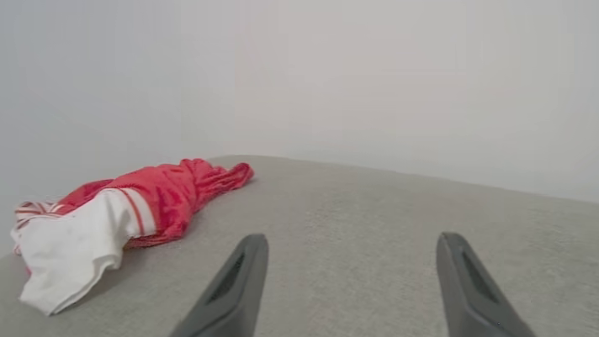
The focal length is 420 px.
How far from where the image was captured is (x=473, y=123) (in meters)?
0.52

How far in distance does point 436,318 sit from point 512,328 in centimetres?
19.3

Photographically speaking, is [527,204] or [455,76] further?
[455,76]

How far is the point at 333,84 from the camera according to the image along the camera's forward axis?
62.8 cm

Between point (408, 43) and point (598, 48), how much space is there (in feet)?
0.71

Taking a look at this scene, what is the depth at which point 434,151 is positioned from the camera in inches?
22.42

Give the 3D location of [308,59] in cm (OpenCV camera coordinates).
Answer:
(1.4, -16.6, 63.8)

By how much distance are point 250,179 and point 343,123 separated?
208 mm

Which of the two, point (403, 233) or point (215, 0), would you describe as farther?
point (215, 0)

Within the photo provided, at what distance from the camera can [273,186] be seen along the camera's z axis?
1.550 ft

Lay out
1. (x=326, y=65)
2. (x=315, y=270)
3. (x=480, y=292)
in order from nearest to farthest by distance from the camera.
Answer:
(x=480, y=292)
(x=315, y=270)
(x=326, y=65)

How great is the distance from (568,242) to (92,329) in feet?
1.18

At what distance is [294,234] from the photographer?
0.37m

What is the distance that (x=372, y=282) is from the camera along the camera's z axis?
0.29 metres

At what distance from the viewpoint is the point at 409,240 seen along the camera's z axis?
32.9 centimetres

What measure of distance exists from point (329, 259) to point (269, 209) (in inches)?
4.49

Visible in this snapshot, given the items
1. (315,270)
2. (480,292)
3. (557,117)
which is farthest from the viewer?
(557,117)

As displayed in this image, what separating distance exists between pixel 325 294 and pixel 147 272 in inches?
6.50

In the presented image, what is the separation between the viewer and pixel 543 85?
0.45 meters

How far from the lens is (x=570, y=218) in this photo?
1.045 feet

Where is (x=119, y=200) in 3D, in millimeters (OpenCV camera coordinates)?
(-159, 29, 386)

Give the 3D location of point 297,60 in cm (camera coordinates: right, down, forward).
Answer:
(-0.3, -16.8, 65.2)

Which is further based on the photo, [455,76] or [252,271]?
[455,76]
